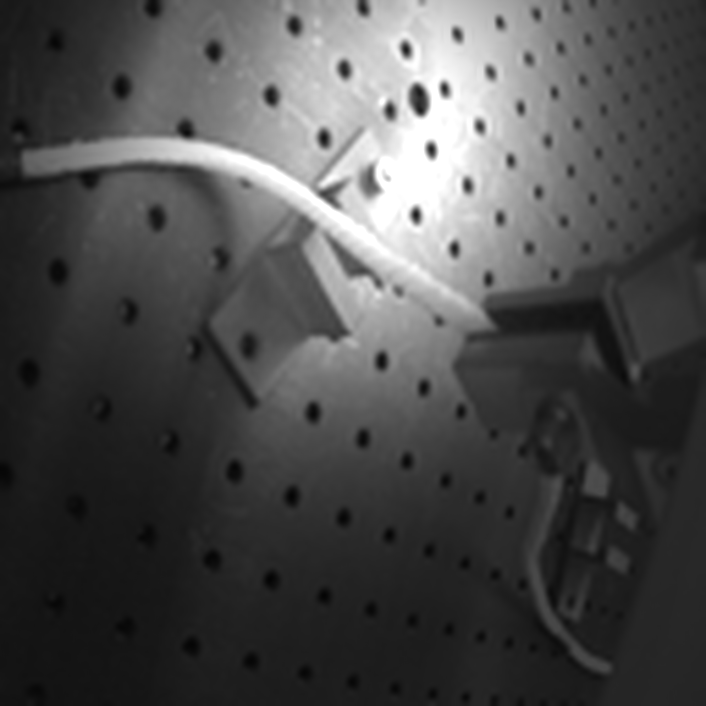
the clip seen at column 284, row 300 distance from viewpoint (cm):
20.3
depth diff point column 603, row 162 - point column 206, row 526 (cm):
14.2
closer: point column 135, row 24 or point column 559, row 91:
point column 135, row 24
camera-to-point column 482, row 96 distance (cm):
26.5
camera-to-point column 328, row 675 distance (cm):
22.3
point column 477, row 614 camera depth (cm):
27.4
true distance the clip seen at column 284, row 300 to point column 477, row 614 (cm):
15.7
